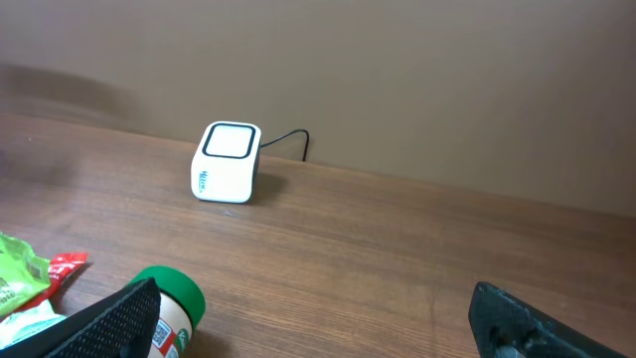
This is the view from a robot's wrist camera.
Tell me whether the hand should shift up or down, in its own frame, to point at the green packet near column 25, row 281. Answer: Down.
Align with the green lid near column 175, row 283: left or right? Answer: Left.
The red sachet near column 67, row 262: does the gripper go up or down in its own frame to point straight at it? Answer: Down.
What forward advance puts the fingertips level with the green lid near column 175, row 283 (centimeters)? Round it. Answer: ~12cm.
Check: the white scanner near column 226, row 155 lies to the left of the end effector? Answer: Yes.
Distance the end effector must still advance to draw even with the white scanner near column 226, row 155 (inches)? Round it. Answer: ~15in.
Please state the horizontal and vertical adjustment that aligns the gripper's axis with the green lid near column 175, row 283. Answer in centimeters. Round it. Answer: Left by 11cm; down by 11cm.
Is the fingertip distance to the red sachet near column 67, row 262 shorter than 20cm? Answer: No.
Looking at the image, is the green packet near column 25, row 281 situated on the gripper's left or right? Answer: Left.
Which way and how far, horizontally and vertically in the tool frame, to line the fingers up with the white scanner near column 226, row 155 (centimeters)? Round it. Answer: Left by 13cm; down by 10cm.
